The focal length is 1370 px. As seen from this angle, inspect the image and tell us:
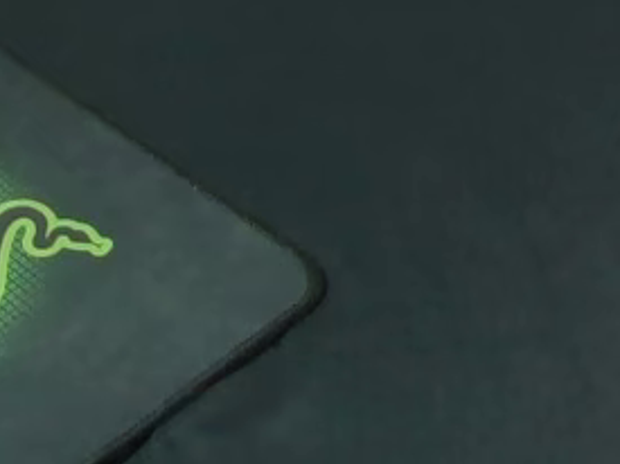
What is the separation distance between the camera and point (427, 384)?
1.527 ft

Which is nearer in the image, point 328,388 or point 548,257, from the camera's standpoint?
point 328,388

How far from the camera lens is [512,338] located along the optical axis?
481 mm

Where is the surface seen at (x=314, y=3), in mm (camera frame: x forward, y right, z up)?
(620, 2, 102)

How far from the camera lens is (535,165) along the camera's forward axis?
1.783 ft

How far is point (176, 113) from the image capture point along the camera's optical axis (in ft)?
1.853

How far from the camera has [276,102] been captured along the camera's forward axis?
0.570m

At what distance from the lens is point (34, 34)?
602mm

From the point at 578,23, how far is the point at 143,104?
19.0 centimetres

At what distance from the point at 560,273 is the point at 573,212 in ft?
0.107

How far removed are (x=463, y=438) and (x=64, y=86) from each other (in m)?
0.236

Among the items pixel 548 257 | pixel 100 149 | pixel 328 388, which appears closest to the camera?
pixel 328 388

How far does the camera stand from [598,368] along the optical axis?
0.472 m

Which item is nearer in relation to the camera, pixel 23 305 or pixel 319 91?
pixel 23 305

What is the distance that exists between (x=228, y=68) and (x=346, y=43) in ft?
0.172

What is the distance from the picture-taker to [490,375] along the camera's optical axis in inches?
18.44

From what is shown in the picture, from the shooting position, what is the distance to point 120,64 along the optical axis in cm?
58.8

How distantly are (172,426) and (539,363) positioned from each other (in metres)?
0.126

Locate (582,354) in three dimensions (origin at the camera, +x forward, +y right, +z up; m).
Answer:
(0.475, 0.091, -0.042)

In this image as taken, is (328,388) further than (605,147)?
No

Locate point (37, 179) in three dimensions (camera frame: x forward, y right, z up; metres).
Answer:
(0.530, -0.106, 0.021)

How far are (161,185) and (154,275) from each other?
48 mm

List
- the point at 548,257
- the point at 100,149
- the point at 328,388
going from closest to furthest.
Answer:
the point at 328,388
the point at 548,257
the point at 100,149
